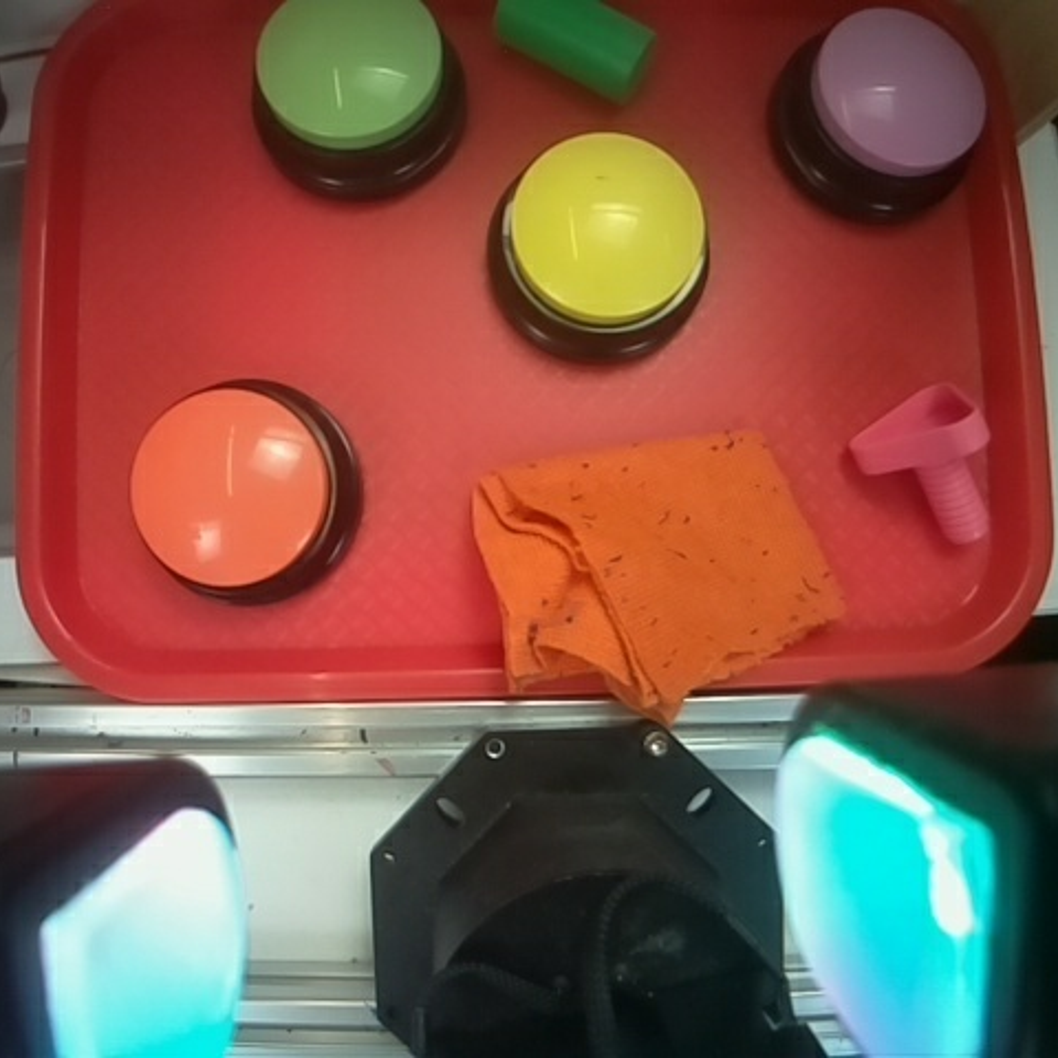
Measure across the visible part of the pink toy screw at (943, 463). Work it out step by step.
Physical size ≈ 5.1 cm
Edges: (891, 411), (983, 503)
Size in the image = sqrt((983 - 891)^2 + (503 - 411)^2) = 130 px
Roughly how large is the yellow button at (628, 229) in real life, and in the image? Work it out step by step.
Physical size ≈ 7.0 cm
Edges: (510, 229), (704, 229)
Size in the image = 704 - 510 = 194 px
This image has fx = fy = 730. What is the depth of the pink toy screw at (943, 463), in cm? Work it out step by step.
Depth = focal length * physical size / size in the image = 730 * 5.1 / 130 = 28.6 cm
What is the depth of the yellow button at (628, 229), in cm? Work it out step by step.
Depth = focal length * physical size / size in the image = 730 * 7.0 / 194 = 26.3 cm
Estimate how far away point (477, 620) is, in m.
0.290
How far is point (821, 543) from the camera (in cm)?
29.4
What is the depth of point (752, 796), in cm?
28.5
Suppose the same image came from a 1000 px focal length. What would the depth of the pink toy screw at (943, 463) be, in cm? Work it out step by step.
Depth = focal length * physical size / size in the image = 1000 * 5.1 / 130 = 39.2 cm
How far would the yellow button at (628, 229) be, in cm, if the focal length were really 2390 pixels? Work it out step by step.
Depth = focal length * physical size / size in the image = 2390 * 7.0 / 194 = 86.2 cm
